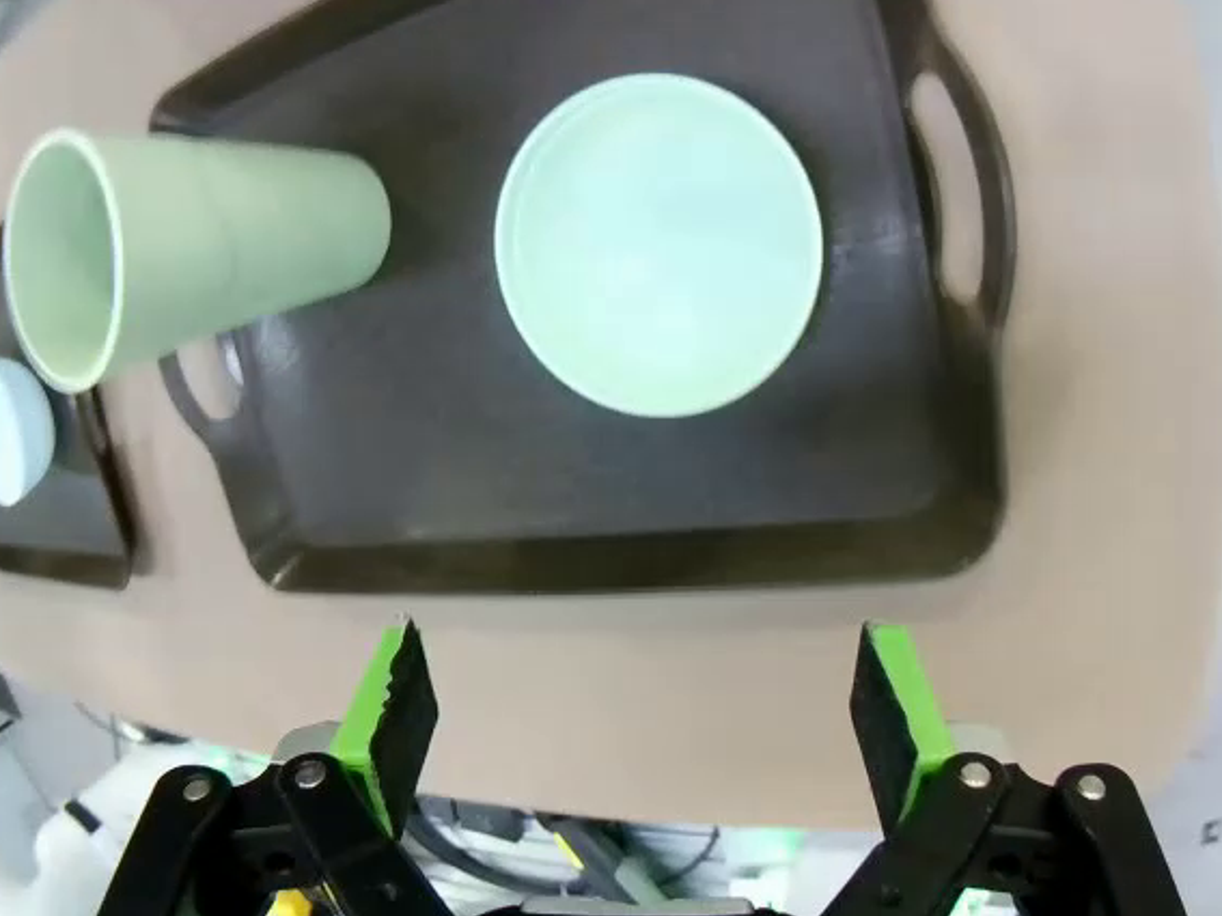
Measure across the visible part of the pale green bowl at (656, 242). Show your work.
Physical span ≈ 11.6 cm
Opposite edges: (659, 74), (659, 417)
Span in the image = 417 − 74 = 343 px
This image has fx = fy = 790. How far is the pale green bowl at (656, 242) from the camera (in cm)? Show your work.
Depth = focal length × physical span / span in the image = 790 × 11.6 / 343 = 26.7 cm
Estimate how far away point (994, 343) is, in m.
0.256
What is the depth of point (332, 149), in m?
0.349
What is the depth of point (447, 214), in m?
0.337
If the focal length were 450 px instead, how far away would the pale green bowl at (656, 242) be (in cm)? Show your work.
Depth = focal length × physical span / span in the image = 450 × 11.6 / 343 = 15.2 cm
